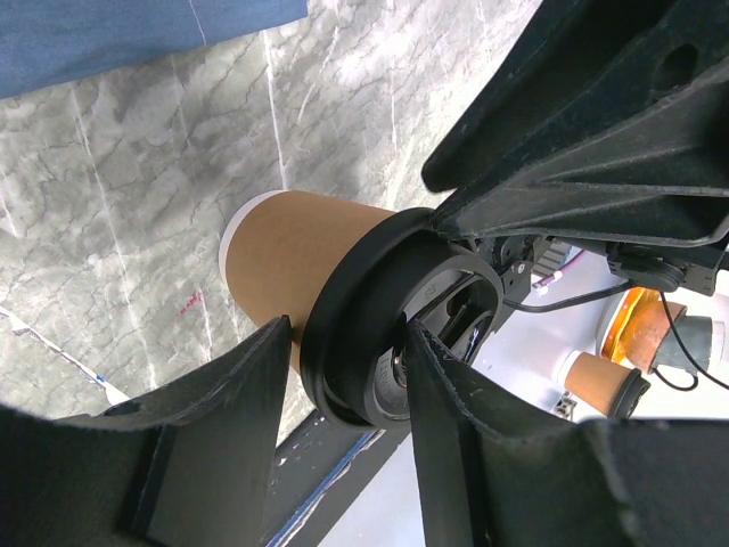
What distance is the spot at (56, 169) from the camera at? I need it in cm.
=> 15.0 cm
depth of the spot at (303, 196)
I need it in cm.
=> 19.3 cm
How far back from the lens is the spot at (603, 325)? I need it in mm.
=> 711 mm
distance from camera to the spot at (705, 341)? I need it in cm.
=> 67.6 cm
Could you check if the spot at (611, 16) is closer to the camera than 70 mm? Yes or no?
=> no
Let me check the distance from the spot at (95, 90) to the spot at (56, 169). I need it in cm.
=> 3.0 cm
